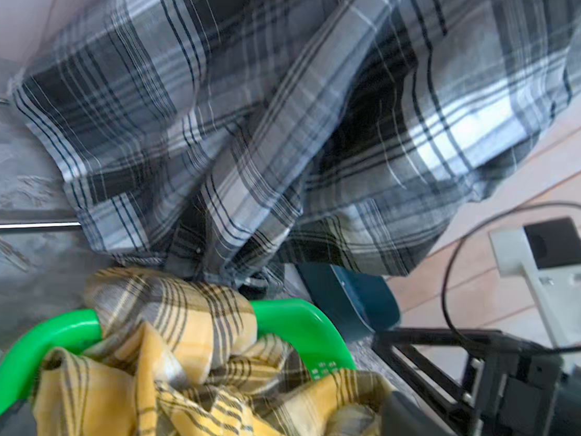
### Does the camera see the spot at (294, 348) at a greater distance than the spot at (557, 132)? Answer yes or no.
No

### Give me the depth of the spot at (314, 122). No need to be exact. Say it as you would aloud.
Twenty-two centimetres

### I want to know how far the spot at (71, 166) is from the camera. No need to be exact. Say it as you would aloud.
Thirty-five centimetres

### Range to the spot at (87, 160)? No need to be exact. Say it as you would aloud.
Thirty-five centimetres

